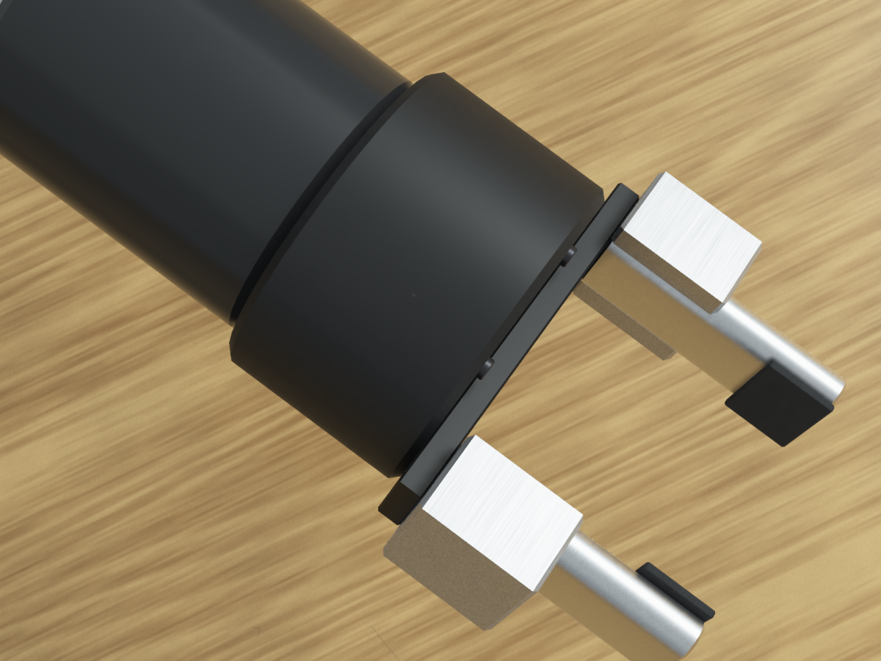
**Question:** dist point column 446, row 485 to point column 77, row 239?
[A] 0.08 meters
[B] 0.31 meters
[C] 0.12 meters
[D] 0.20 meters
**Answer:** [B] 0.31 meters

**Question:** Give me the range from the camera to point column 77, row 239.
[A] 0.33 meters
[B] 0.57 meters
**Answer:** [B] 0.57 meters

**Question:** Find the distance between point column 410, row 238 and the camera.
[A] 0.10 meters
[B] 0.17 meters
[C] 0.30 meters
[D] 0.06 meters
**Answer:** [C] 0.30 meters

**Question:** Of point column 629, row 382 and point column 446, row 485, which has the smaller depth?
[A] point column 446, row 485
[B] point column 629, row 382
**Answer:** [A] point column 446, row 485

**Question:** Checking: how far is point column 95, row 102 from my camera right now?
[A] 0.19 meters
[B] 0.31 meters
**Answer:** [B] 0.31 meters

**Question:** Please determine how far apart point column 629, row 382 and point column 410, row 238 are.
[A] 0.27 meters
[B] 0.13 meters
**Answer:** [A] 0.27 meters

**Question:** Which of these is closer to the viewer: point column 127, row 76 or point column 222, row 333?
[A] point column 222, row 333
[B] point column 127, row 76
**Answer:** [B] point column 127, row 76

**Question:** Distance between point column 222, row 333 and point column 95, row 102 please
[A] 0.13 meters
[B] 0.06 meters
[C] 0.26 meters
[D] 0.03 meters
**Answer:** [C] 0.26 meters

